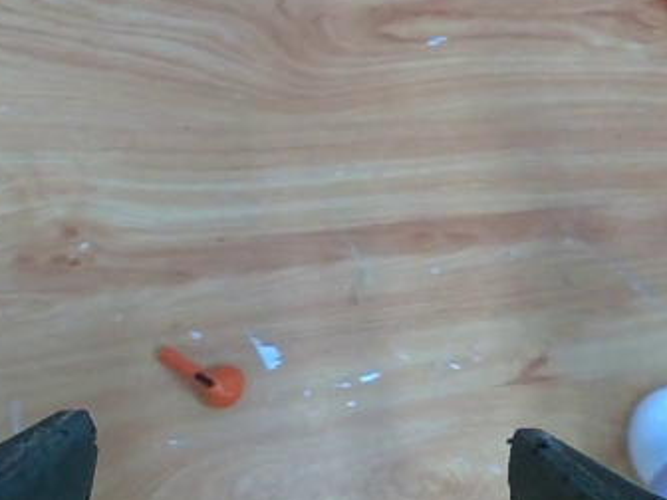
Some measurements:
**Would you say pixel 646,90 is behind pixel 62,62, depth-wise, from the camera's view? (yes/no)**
Yes.

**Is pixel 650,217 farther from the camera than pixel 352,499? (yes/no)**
Yes.

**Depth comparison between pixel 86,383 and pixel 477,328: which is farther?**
Pixel 477,328.

